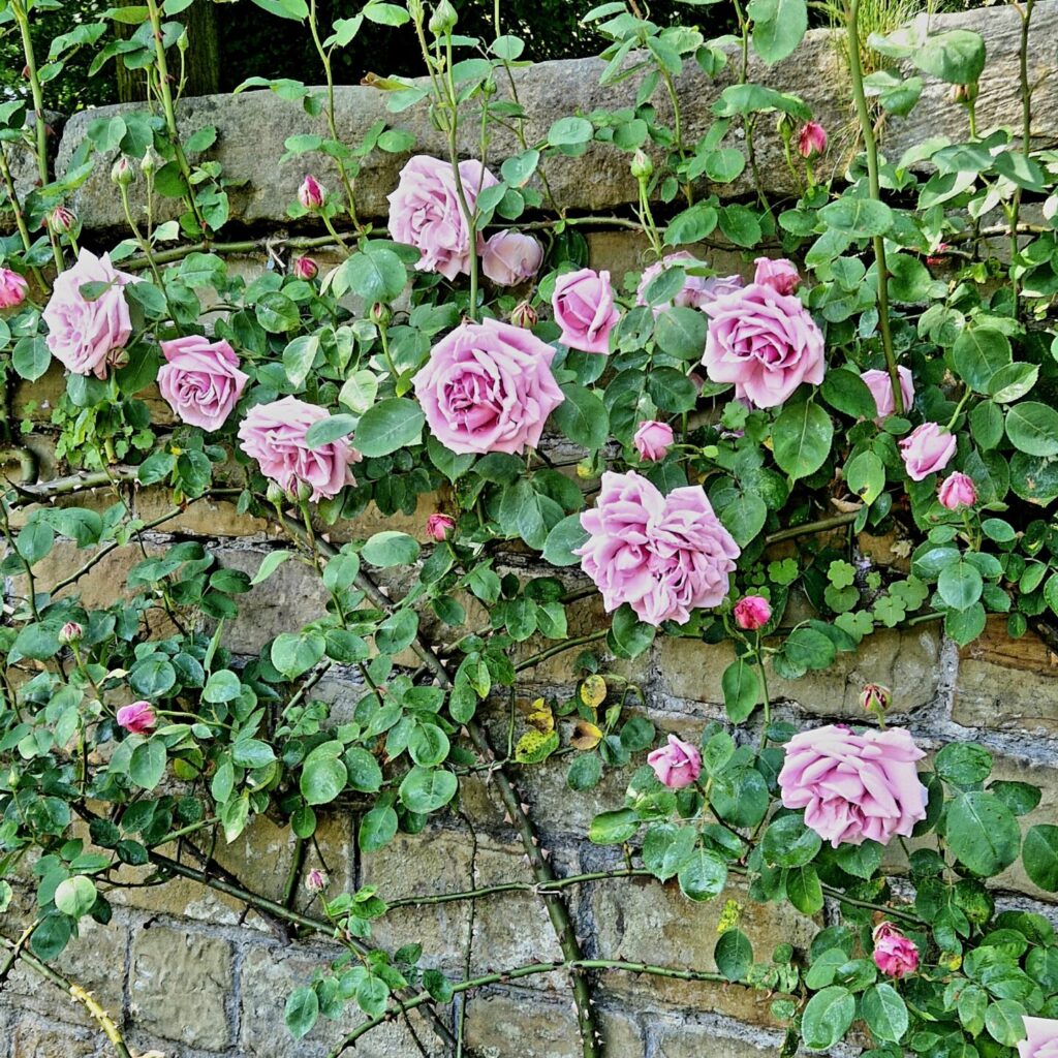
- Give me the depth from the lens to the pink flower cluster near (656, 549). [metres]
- Close to 1.23 m.
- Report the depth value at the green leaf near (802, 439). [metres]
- Roughly 1.27 m.
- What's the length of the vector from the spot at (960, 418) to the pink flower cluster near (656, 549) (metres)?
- Best guess: 0.25 m.
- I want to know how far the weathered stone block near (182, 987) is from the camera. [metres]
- Roughly 1.59 m.
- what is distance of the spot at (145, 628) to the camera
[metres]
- Its depth is about 1.59 m.
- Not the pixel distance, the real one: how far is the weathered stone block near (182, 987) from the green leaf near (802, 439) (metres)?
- Estimated: 0.79 m.
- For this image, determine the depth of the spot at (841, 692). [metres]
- It's about 1.37 m away.
